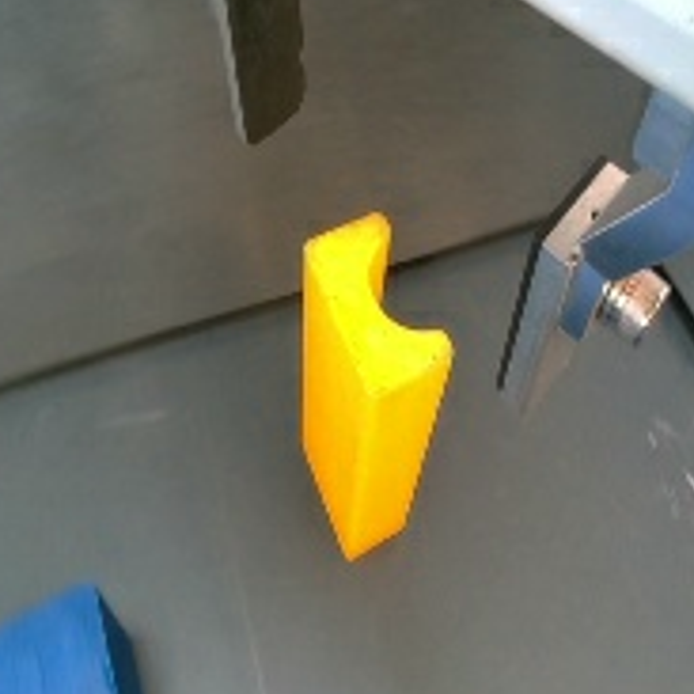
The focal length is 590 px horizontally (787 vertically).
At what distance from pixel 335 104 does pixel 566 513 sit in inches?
7.04

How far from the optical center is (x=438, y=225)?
31.0 cm

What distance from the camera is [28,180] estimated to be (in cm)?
25.2

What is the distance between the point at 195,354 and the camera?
285 millimetres

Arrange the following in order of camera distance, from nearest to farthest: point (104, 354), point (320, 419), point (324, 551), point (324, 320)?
point (324, 320) → point (320, 419) → point (324, 551) → point (104, 354)

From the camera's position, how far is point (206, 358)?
0.933 feet

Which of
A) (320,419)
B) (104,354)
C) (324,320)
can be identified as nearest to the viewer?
(324,320)

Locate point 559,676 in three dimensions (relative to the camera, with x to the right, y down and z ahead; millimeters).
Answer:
(84, 98, 233)

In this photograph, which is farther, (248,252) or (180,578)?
(248,252)

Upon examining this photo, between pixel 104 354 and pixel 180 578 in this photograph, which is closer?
pixel 180 578

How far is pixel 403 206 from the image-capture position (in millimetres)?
303

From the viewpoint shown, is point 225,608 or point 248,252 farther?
point 248,252

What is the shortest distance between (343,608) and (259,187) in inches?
5.80

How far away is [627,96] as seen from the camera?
13.05 inches

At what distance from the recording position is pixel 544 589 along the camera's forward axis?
24.7 centimetres

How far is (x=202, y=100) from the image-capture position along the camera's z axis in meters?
0.27

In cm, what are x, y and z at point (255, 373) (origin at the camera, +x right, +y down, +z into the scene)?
(-4.3, 0.9, 28.3)

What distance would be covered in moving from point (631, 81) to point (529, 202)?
0.08 m

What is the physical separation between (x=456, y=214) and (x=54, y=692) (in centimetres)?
23.8

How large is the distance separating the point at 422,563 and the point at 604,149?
0.21m

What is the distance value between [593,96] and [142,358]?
0.859 feet

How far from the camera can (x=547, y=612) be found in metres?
0.24

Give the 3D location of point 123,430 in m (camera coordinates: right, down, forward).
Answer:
(-0.100, 0.028, 0.266)
